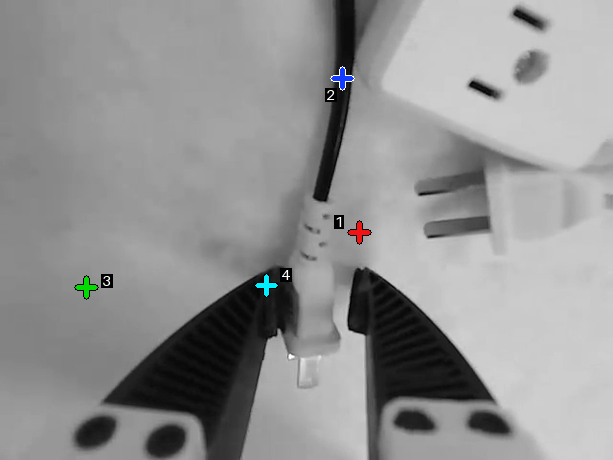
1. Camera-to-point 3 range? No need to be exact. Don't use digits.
one hundred twenty-four millimetres
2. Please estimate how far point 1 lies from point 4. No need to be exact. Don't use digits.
twenty-eight millimetres
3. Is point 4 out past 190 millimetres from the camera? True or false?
false
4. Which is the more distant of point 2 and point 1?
point 1
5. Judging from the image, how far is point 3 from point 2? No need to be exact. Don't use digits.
ninety-three millimetres
